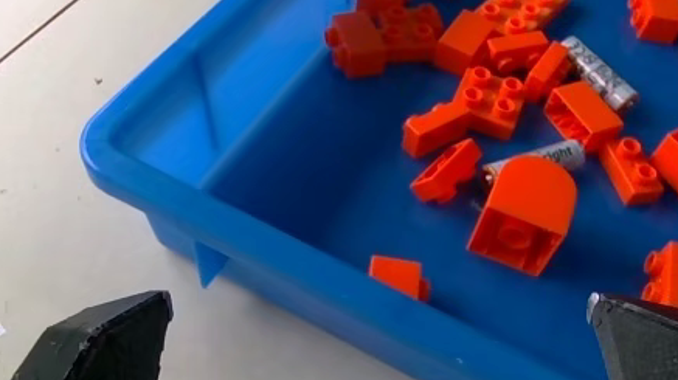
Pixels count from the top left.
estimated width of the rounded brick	1.2 inches.
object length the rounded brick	1.7 inches.
